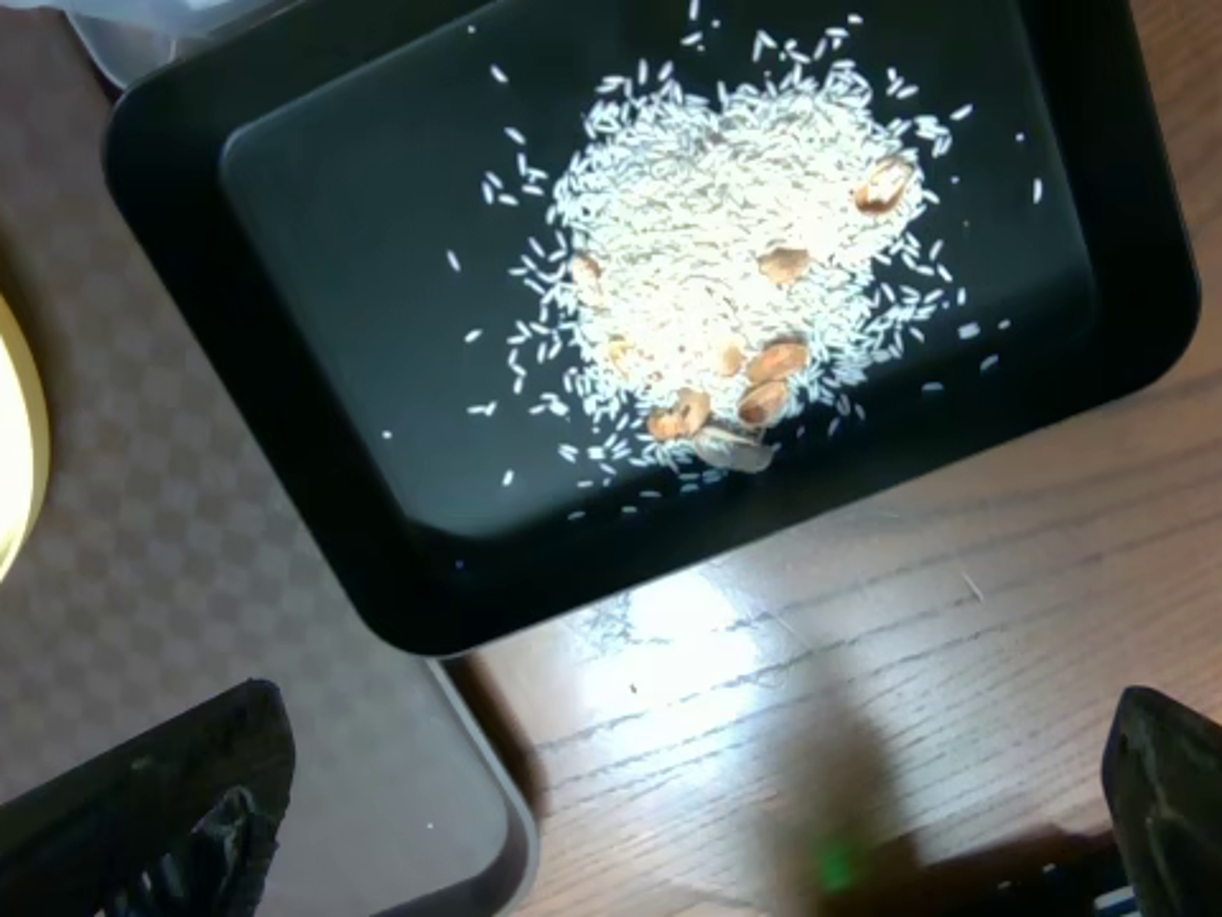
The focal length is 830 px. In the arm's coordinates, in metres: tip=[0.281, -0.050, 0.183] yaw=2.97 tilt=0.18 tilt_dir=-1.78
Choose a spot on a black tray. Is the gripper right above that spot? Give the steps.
Black tray: at (301, 149)
Spot straight below the gripper: (687, 417)
Error right in the picture ≈ -0.121 m
Error up in the picture ≈ 0.086 m
Picture right, in the arm's axes = (cos(yaw), sin(yaw)) = (cos(2.97), sin(2.97)) = (-0.985, 0.171)
Picture up, in the arm's axes = (-sin(yaw), cos(yaw)) = (-0.171, -0.985)
Move = error right × picture right + error up × picture up = -0.121 × (-0.985, 0.171) + 0.086 × (-0.171, -0.985) = (0.104, -0.105) m
New position = tip + move = (0.281, -0.050) + (0.104, -0.105) = (0.385, -0.155) m
Length of the move = √(0.104² + (-0.105)²) = 0.148 m
Lined up (within 0.02 m)? 0.148 ≥ 0.02, so no
